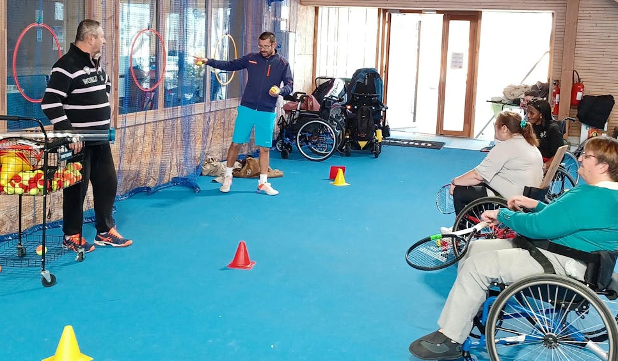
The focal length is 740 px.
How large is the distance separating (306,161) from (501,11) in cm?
377

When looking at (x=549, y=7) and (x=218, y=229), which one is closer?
(x=218, y=229)

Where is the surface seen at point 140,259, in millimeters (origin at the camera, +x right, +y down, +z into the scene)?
(-1118, 524, 4925)

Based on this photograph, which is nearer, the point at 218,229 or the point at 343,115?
the point at 218,229

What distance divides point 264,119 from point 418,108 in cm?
700

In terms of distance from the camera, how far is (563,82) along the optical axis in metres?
10.3

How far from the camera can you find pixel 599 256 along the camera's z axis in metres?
3.22

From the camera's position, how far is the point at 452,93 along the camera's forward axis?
12.1 metres

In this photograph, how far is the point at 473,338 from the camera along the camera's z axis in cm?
372

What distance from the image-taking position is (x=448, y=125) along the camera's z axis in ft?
39.9

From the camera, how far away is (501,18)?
40.4ft

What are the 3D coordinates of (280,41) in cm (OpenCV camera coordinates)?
(-37, -181, 961)

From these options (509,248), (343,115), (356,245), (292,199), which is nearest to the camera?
(509,248)

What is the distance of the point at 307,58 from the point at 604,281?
867 cm

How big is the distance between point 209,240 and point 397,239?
1.43 metres

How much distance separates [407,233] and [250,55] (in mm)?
2541

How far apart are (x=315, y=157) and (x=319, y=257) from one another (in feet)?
13.7

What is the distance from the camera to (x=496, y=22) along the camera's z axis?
12356 millimetres

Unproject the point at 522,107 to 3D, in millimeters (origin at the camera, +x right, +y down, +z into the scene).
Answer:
(2456, -843, 8479)

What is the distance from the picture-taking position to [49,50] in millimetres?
5488

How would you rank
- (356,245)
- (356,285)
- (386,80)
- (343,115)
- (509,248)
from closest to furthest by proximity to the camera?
(509,248) → (356,285) → (356,245) → (343,115) → (386,80)

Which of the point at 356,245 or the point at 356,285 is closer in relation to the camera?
the point at 356,285

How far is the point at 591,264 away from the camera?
3239mm
